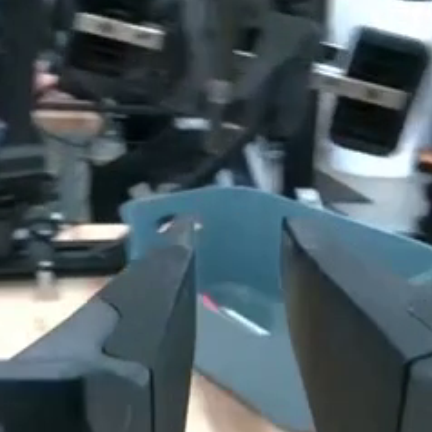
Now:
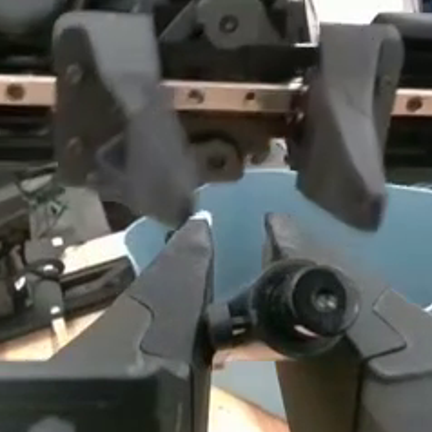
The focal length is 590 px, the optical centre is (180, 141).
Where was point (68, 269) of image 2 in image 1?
[60, 238]
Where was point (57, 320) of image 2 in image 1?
[44, 273]
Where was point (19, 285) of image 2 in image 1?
[18, 237]
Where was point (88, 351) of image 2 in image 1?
on the gripper
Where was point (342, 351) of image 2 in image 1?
on the gripper
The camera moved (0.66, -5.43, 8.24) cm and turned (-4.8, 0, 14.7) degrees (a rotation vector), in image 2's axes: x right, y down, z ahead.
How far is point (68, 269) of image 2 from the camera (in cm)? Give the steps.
In image 1: (60, 238)
Lens distortion: small
With the camera's turn undone = (60, 238) rotated by (4.8, 0, -14.7) degrees = (83, 215)
Shift in y = 215 − 269 = -54 px
Pixels from centre = 215 − 141 = 74 px
Depth = (focal length × move down − pixels from centre × move ahead) ÷ shift = (590 × (-5.43) − 74 × 8.24) ÷ (-54) = (-3203.7 − 609.76) ÷ (-54) = -3813.46 ÷ (-54) = 70.6 cm
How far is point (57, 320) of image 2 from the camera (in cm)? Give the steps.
In image 1: (44, 273)
Lens distortion: small
With the camera's turn undone = (44, 273) rotated by (4.8, 0, -14.7) degrees = (77, 252)
Shift in y = 252 − 320 = -68 px
Pixels from centre = 252 − 141 = 111 px
Depth = (focal length × move down − pixels from centre × move ahead) ÷ shift = (590 × (-5.43) − 111 × 8.24) ÷ (-68) = (-3203.7 − 914.64) ÷ (-68) = -4118.34 ÷ (-68) = 60.6 cm
